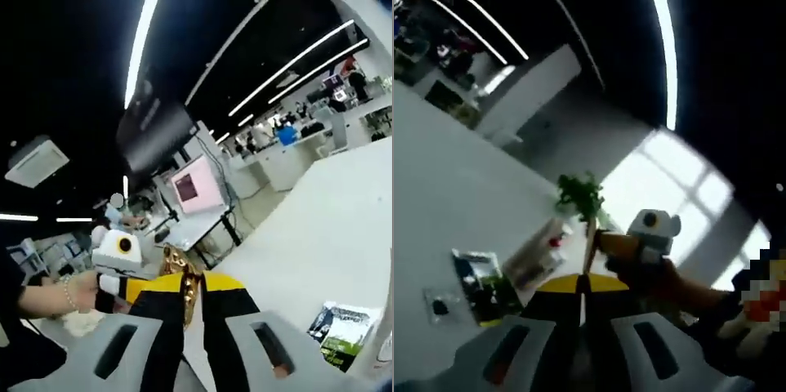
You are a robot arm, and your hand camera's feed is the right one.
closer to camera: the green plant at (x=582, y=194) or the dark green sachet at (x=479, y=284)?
dark green sachet
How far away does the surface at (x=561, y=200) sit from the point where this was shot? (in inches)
45.8
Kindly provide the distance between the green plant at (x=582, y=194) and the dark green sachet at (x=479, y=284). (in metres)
0.931
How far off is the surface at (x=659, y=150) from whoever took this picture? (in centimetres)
268.4
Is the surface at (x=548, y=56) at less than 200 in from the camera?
Yes.
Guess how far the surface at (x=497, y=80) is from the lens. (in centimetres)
362.7
